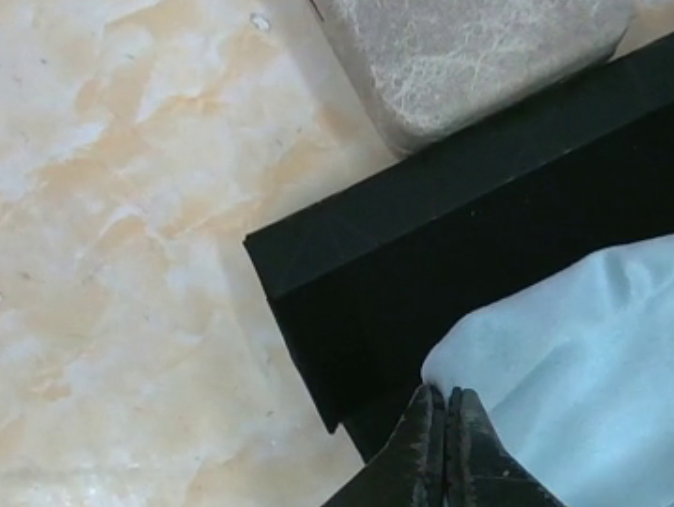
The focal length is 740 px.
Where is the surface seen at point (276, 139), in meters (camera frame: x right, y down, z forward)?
(-0.016, -0.031, 0.208)

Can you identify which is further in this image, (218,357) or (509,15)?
(218,357)

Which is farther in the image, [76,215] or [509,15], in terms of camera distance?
[76,215]

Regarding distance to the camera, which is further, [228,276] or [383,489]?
[228,276]

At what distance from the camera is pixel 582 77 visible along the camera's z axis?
6.94 inches

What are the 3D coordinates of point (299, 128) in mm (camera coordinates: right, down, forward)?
(-10, -34, 208)

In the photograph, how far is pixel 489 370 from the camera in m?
0.149

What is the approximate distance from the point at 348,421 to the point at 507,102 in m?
0.089

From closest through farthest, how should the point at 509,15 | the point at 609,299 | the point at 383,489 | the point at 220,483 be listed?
the point at 383,489 → the point at 609,299 → the point at 509,15 → the point at 220,483

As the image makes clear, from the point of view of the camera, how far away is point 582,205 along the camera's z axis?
190 millimetres

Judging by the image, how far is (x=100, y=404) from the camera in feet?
0.661

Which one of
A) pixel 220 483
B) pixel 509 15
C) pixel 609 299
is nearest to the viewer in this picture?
pixel 609 299

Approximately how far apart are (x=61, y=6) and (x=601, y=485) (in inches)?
7.46

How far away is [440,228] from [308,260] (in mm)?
32

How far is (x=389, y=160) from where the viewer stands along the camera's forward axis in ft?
0.672

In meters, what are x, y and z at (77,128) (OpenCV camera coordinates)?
(-0.069, -0.033, 0.213)

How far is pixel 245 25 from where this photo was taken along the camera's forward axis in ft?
0.701

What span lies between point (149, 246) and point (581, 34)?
124mm

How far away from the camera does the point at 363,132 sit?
20.7 cm

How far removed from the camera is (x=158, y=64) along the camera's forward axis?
8.42 inches

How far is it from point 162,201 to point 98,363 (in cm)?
4.6

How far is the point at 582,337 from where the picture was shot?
15.2 centimetres
